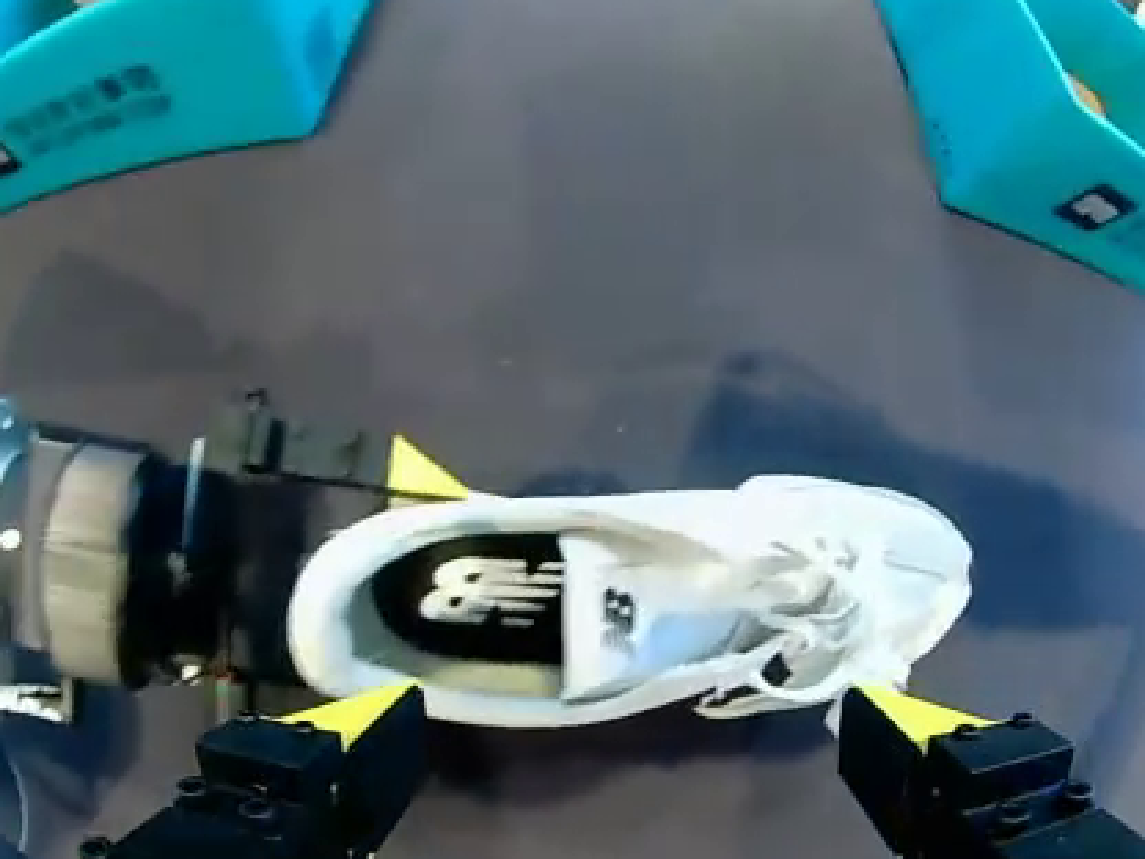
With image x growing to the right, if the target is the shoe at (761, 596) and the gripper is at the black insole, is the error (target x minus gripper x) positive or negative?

positive

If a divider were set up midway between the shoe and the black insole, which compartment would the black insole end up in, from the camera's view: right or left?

left

